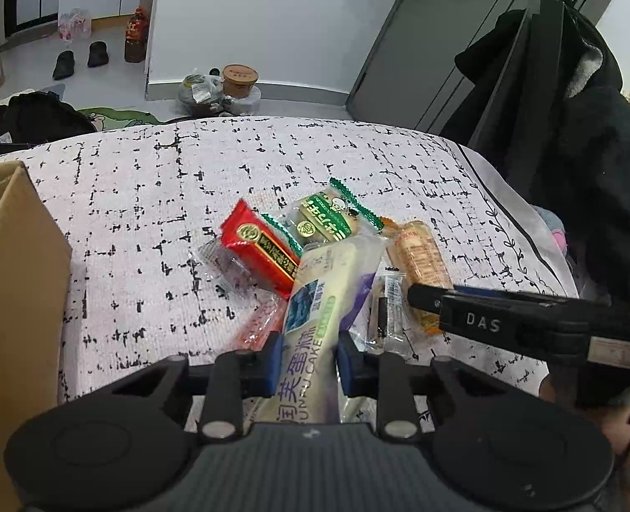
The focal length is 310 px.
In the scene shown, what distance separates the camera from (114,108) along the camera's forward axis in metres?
0.927

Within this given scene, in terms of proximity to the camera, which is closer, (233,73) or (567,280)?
(567,280)

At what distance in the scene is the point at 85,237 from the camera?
19.0cm

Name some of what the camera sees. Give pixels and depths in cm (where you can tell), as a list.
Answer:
- white cloth (272, 161): 28.0 cm
- green-edged biscuit pack (335, 220): 23.7 cm
- long cake pack (326, 287)
- red bar (259, 253): 17.9 cm
- cardboard box (17, 278)

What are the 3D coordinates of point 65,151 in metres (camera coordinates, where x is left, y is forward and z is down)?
(0.241, 0.215, -0.104)

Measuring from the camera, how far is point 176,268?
0.665 ft

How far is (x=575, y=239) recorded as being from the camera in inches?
13.82

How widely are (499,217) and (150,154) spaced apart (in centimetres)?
40.1

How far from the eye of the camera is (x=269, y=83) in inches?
46.37

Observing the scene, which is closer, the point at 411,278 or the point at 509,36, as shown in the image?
the point at 411,278

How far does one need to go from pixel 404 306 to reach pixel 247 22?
3.903 feet

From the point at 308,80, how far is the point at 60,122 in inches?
40.57

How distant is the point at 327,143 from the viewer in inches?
12.52

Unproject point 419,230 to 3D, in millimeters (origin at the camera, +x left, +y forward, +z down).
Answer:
(-89, 256, -22)

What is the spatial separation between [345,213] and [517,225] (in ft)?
0.897

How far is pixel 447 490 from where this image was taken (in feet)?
0.128

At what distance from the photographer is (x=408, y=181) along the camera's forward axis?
332 millimetres

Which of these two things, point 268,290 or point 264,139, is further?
point 264,139
